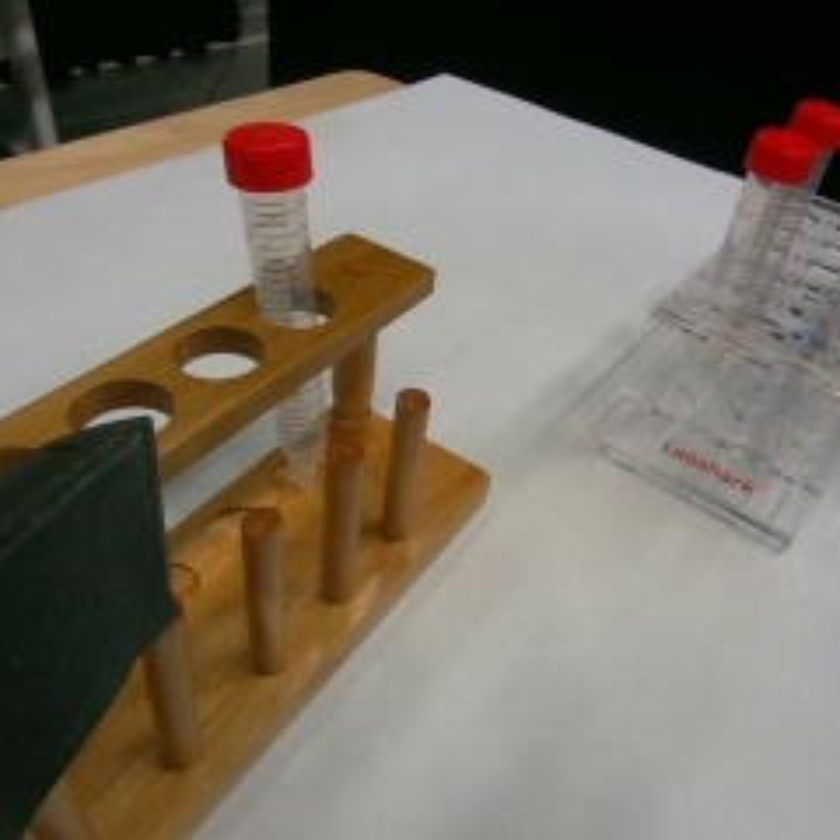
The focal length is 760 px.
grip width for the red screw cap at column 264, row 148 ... 2 centimeters
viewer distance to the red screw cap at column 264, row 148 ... 18 centimeters
